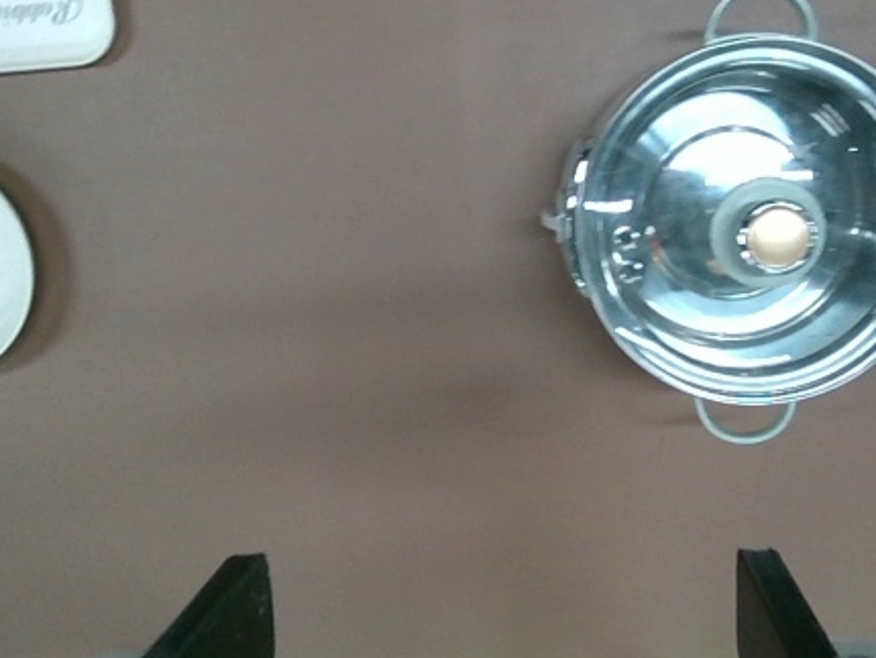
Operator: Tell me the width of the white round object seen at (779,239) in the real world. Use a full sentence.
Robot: The white round object seen at (779,239) is approximately 3.5 cm in width.
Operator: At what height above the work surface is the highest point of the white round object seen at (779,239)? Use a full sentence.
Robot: The top of the white round object seen at (779,239) is 18.2 cm above the work surface.
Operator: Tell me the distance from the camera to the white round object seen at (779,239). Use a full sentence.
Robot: From the viewpoint of this photo, the white round object seen at (779,239) is 46.1 cm away.
